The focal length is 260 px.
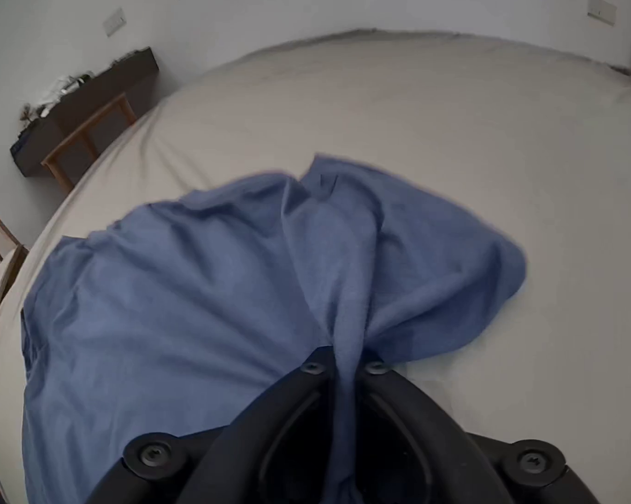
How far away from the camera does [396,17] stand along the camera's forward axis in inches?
25.39

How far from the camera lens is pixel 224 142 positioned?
32.8cm

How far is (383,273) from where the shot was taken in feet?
0.436

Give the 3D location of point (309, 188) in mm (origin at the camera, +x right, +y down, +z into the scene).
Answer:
(-5, -48, 195)

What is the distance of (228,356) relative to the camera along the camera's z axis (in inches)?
5.25

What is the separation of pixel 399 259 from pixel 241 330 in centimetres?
9.6

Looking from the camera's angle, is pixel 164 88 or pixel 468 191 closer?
pixel 468 191

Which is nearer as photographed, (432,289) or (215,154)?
(432,289)

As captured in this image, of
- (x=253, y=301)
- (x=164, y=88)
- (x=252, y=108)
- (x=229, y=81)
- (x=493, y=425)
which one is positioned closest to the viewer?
(x=493, y=425)

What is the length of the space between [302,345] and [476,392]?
92 millimetres

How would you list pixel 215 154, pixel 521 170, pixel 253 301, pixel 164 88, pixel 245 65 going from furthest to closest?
pixel 164 88, pixel 245 65, pixel 215 154, pixel 521 170, pixel 253 301

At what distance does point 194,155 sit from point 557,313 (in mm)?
421

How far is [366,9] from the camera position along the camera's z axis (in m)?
0.646

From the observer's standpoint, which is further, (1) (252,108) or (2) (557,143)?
(1) (252,108)

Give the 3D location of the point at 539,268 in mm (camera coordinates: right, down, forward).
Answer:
(141, 13, 126)

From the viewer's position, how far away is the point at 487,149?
0.201m

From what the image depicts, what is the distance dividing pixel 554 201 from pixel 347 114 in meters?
0.252

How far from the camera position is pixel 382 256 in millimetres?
139

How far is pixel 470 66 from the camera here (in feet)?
1.201

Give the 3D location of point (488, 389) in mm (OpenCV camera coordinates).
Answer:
(83, 71, 100)

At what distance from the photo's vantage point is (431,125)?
244mm

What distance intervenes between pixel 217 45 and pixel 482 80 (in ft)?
3.478

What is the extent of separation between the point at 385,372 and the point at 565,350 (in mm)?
114
